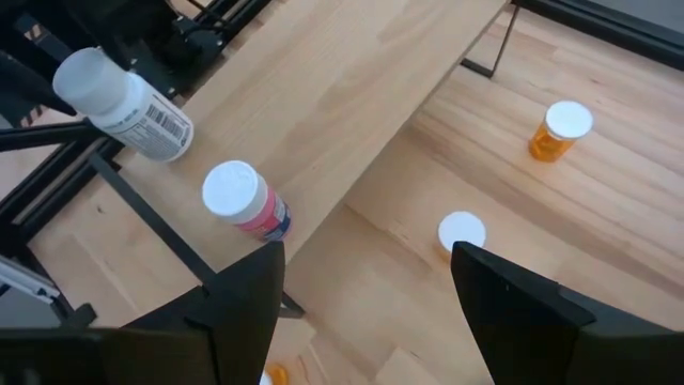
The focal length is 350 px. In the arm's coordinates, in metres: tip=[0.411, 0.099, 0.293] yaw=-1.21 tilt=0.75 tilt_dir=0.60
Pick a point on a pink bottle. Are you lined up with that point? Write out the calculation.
Pink bottle: pixel (248, 201)
Where the gripper would land if it went straight down: (406, 306)
Gap right in the image ≈ -0.086 m
Gap up in the image ≈ 0.051 m
Image right, in the arm's axes = (cos(yaw), sin(yaw)) = (cos(-1.21), sin(-1.21)) = (0.353, -0.936)
Image up, in the arm's axes = (-sin(yaw), cos(yaw)) = (0.936, 0.353)
Move = gap right × image right + gap up × image up = -0.086 × (0.353, -0.936) + 0.051 × (0.936, 0.353) = (0.017, 0.098) m
New position = tip + move = (0.411, 0.099) + (0.017, 0.098) = (0.428, 0.197) m
Length of the move = √(0.017² + 0.098²) = 0.099 m
Lined up (within 0.02 m)? 0.099 ≥ 0.02, so no
